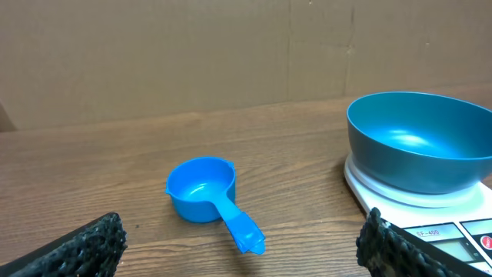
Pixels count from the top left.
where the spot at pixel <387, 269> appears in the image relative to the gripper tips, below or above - Below.
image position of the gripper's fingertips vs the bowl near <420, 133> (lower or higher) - Lower.
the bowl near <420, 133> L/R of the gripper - Right.
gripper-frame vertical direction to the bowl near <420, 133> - Down.
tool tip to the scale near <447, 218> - 11 in.
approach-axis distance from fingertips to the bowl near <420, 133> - 10 in.
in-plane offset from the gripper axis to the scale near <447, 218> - 8 in right, 5 in down.
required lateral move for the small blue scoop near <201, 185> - Left.
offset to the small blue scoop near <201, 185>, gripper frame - 3 in left, 6 in down, 9 in forward.
